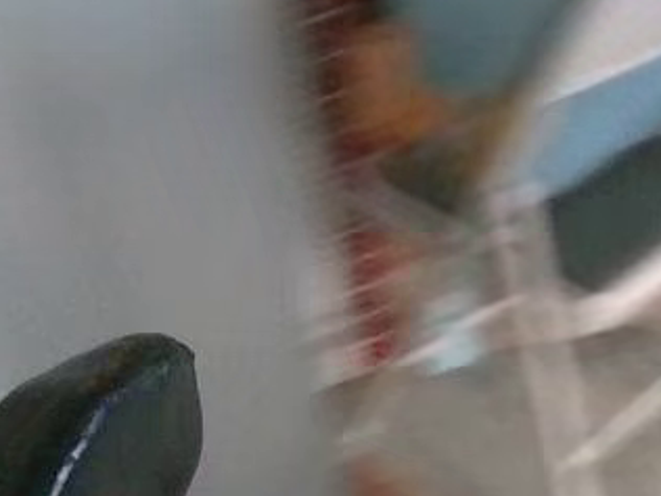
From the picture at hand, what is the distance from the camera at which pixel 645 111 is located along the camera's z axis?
84.7cm

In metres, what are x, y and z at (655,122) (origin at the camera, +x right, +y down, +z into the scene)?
(0.350, -0.135, 0.902)

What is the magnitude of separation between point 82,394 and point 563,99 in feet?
2.151

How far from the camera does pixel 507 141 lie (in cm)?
74.1

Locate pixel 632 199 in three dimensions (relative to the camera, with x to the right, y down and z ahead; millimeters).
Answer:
(312, -50, 861)

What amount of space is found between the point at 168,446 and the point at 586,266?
0.740 meters

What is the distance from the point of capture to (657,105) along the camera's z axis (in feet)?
2.813

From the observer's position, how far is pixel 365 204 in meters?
0.955

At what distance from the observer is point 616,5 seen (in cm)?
60.7

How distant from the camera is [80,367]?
0.275ft

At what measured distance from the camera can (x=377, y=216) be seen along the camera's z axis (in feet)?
3.078

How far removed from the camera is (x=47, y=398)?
0.077 m

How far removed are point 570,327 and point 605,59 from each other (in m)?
0.251

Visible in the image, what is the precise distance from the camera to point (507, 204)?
74.7 cm

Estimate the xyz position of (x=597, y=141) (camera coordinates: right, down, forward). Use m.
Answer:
(0.260, -0.104, 0.822)
